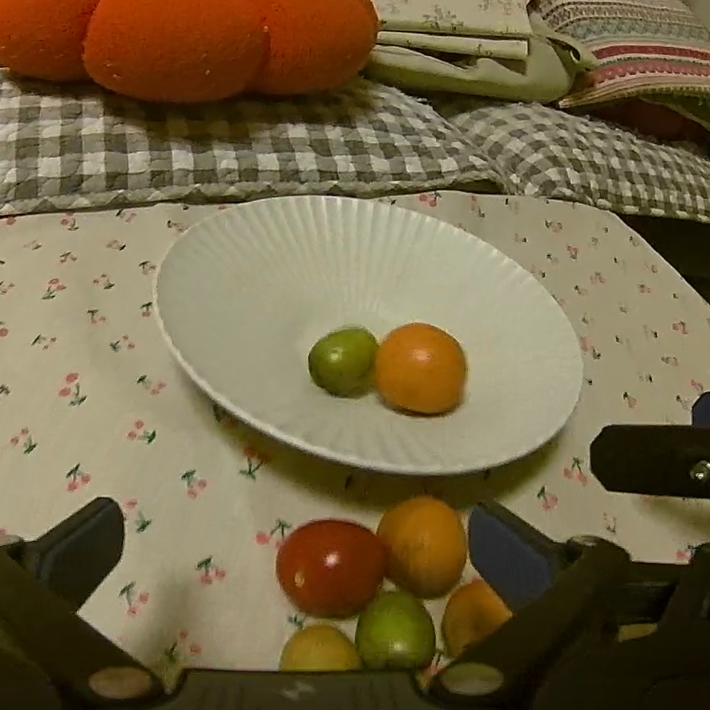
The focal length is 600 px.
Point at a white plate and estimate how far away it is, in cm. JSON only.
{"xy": [261, 277], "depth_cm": 31.8}
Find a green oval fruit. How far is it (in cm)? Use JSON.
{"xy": [341, 361], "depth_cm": 27.3}
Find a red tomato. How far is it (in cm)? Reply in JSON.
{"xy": [332, 563], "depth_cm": 19.0}
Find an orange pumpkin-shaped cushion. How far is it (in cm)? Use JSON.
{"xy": [199, 21], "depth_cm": 35.1}
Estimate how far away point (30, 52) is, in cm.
35.3
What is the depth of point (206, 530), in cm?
22.0
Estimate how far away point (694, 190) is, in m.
0.590
